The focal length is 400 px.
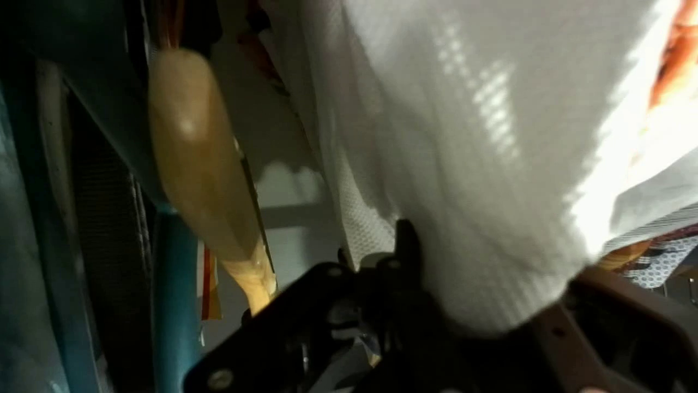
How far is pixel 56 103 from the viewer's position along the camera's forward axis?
137 mm

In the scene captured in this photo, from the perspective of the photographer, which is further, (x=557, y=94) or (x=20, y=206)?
(x=20, y=206)

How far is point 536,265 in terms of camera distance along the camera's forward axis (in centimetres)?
9.3

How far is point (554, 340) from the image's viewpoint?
0.274 ft

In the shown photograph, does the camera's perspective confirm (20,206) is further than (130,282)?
No

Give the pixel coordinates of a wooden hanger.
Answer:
(202, 158)

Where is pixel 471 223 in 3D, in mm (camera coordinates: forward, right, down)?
(101, 30, 6)

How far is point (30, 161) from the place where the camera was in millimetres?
129

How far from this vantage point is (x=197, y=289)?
0.683ft

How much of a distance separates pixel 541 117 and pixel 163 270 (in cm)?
17.3

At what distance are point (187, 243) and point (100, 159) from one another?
9.6 centimetres

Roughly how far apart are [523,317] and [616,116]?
0.048m

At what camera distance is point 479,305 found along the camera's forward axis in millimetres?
103

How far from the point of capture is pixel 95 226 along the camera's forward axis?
24.3 cm

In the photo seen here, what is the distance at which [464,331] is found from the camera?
99mm

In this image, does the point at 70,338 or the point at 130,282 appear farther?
the point at 130,282

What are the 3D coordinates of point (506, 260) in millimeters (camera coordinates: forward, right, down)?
(97, 37, 15)

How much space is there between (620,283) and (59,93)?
188 mm
